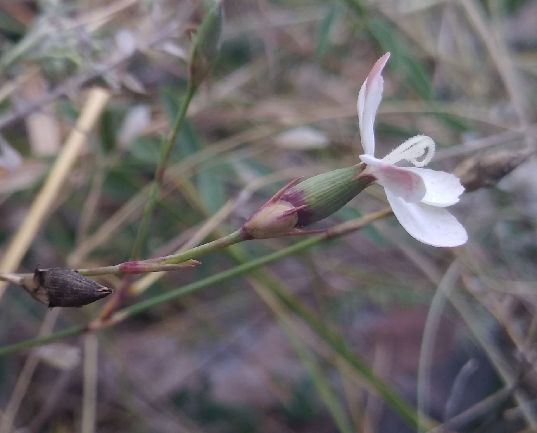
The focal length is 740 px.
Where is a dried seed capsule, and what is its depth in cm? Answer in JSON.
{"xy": [64, 288], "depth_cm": 8.8}
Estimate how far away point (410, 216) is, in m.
0.091
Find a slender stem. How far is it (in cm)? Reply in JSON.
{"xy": [150, 203], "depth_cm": 10.8}
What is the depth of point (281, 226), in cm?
9.0
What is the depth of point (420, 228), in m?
0.090
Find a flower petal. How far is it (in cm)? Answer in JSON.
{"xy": [370, 103], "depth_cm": 8.8}
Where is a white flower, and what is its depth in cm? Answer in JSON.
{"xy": [411, 182], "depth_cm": 8.7}
